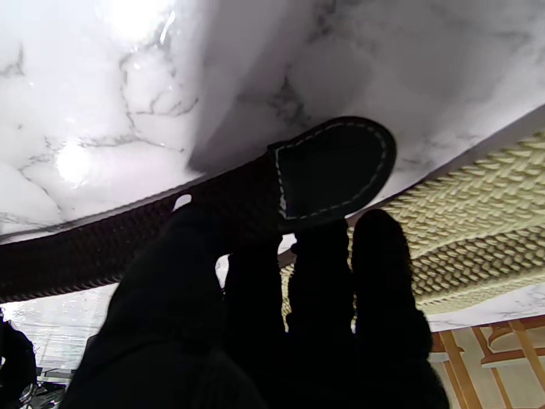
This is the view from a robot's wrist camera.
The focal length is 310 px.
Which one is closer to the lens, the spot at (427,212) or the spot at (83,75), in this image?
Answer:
spot at (83,75)
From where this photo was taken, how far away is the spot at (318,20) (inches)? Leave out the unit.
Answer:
3.1
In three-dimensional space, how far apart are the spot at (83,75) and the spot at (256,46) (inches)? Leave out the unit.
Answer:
2.0
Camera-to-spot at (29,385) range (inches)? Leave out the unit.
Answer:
7.8
